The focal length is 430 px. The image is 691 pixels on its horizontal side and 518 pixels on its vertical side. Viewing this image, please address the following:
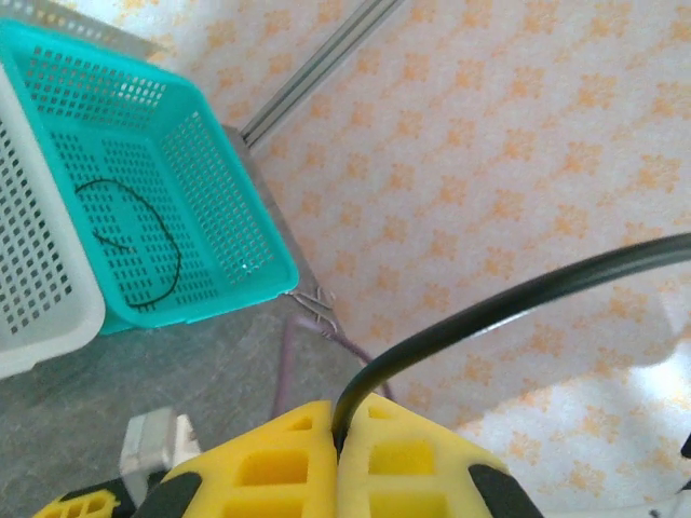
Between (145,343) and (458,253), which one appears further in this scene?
(458,253)

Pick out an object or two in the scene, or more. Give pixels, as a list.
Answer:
- black cable (507,302)

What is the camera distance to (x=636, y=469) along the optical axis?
2.042 feet

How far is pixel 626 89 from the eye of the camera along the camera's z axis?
585 millimetres

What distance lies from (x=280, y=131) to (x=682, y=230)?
27.60 inches

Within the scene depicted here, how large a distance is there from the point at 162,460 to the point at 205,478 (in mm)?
181

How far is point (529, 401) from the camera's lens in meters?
0.69

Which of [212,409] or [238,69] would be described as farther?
[238,69]

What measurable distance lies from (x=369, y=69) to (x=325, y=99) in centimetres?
10.3

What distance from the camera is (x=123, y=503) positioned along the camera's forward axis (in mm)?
252

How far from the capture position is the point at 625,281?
1.994ft

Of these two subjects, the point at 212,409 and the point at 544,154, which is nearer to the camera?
the point at 212,409

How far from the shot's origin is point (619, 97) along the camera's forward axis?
590mm

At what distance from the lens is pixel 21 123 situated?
1.204ft

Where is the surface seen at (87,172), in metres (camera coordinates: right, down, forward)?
(-0.312, -0.109, 0.521)

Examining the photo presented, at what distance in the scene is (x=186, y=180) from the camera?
2.022ft

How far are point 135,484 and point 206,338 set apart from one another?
1.088ft

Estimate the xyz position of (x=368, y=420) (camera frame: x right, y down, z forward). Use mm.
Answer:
(5, 29, 77)
